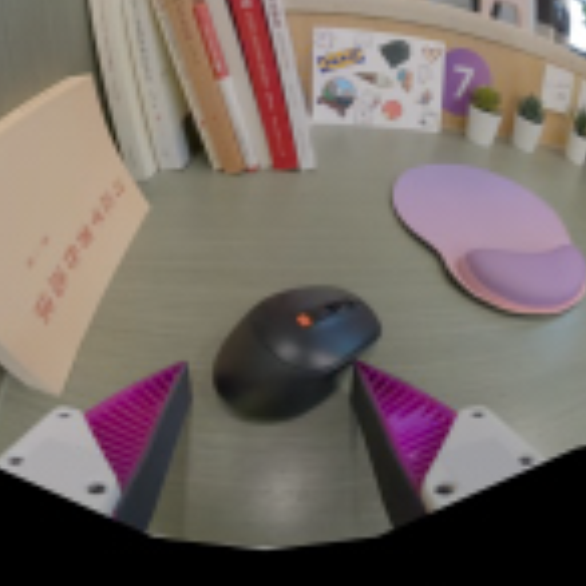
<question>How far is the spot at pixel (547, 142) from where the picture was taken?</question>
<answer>51.4 centimeters</answer>
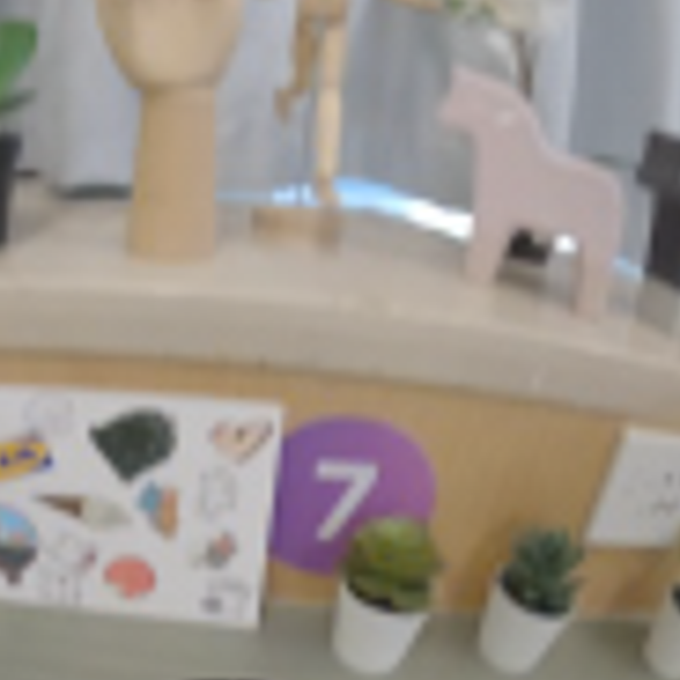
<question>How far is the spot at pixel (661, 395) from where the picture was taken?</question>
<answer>39.3 centimeters</answer>
